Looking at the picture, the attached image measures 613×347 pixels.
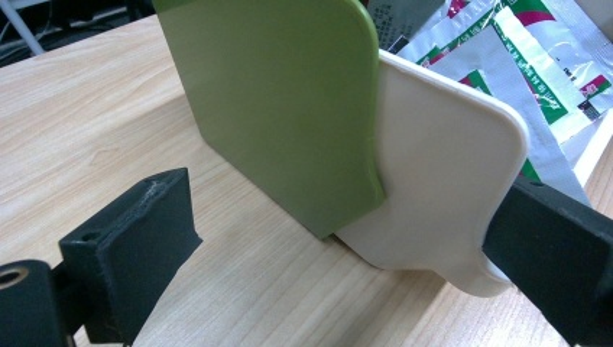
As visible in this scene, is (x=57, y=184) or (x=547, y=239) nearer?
(x=547, y=239)

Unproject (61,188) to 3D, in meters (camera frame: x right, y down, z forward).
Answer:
(-0.161, 0.010, 0.204)

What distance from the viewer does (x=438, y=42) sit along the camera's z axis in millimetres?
159

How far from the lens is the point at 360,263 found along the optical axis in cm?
16.7

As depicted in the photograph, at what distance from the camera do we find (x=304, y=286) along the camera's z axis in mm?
160

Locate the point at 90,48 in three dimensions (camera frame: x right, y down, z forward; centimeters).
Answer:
(-22.4, -13.0, 32.3)

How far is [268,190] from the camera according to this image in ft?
0.618

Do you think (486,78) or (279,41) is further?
(486,78)

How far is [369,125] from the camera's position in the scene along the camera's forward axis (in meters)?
0.093

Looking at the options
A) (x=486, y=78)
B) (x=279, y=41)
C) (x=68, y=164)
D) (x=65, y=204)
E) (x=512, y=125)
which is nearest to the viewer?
(x=512, y=125)

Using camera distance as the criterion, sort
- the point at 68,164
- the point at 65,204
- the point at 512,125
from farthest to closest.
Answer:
the point at 68,164 > the point at 65,204 > the point at 512,125

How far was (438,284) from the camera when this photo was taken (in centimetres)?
15.9

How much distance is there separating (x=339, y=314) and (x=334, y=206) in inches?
2.16

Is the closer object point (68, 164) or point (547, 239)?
point (547, 239)

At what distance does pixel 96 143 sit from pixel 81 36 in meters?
1.821

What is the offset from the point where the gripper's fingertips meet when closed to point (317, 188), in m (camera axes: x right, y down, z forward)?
(-0.005, -0.001, 0.029)

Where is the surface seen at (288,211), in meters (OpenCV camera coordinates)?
(-0.011, 0.022, 0.185)

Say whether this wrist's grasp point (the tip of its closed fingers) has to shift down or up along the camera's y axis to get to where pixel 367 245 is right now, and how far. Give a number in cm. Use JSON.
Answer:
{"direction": "down", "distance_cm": 2.7}

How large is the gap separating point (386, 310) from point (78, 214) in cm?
18.7

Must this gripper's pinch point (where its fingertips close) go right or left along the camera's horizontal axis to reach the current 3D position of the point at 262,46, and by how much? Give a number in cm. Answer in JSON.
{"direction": "left", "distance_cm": 2.5}

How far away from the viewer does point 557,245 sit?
0.197ft

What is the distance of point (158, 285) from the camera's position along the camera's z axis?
0.250ft

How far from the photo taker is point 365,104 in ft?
0.293

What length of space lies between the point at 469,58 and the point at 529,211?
109 millimetres

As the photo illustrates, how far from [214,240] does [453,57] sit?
158 millimetres

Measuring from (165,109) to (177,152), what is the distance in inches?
2.15

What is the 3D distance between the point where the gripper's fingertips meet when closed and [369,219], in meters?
0.032
